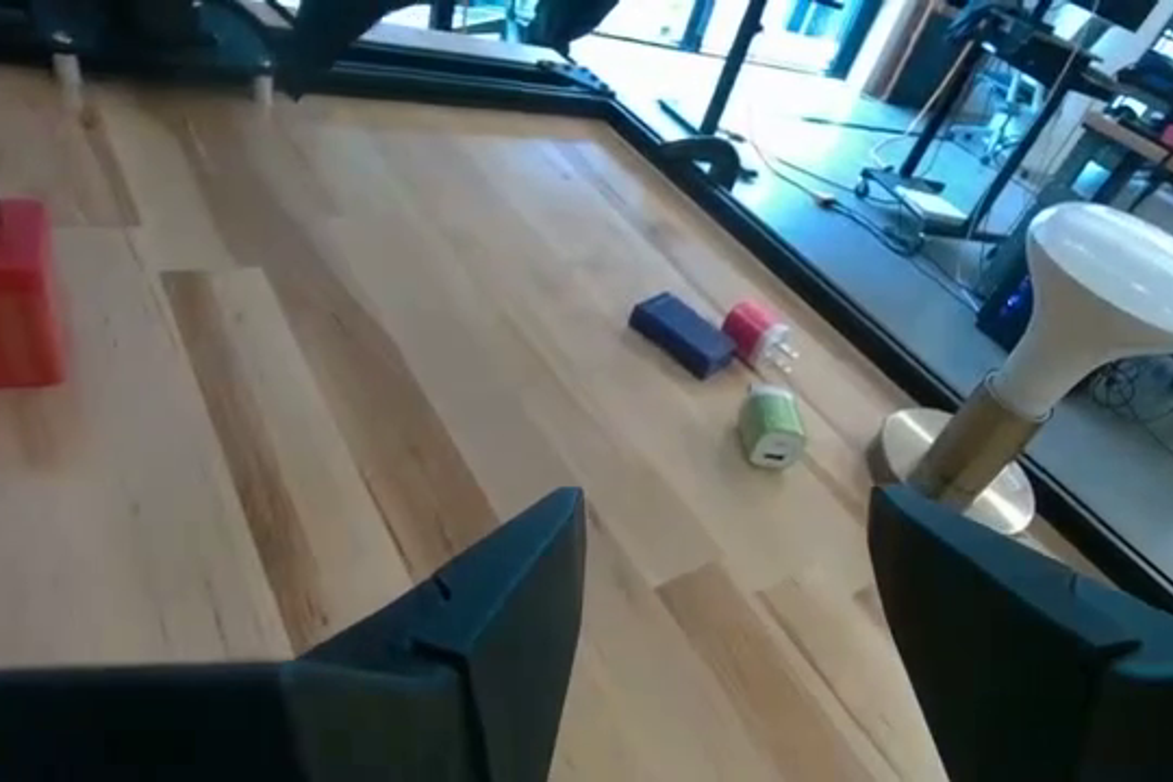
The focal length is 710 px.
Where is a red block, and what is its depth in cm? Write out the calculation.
Position in the image: (11, 285)
Edges: (15, 200), (15, 385)
Size in pixels = 385 − 200 = 185 px
Physical size ≈ 6.8 cm
Depth = focal length × physical size / size in pixels = 710 × 6.8 / 185 = 26.1 cm
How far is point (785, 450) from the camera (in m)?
0.380
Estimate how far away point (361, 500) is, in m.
0.282
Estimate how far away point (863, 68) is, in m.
4.642
